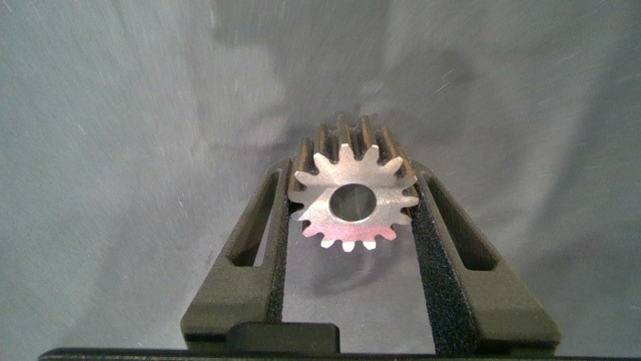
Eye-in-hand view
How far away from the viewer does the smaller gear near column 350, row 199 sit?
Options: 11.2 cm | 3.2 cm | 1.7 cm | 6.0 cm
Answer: 11.2 cm
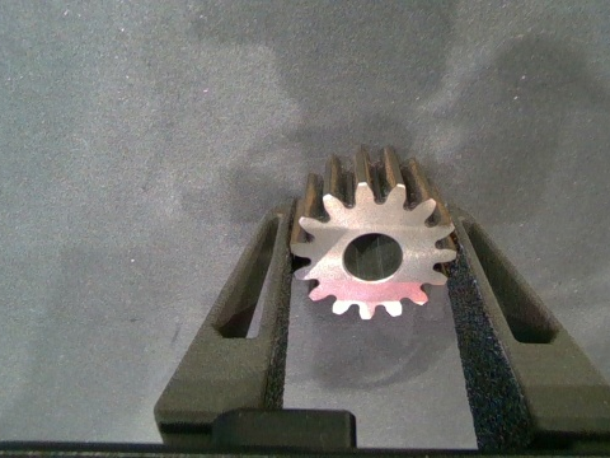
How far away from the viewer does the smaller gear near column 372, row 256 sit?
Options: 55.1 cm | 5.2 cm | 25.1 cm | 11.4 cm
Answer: 11.4 cm
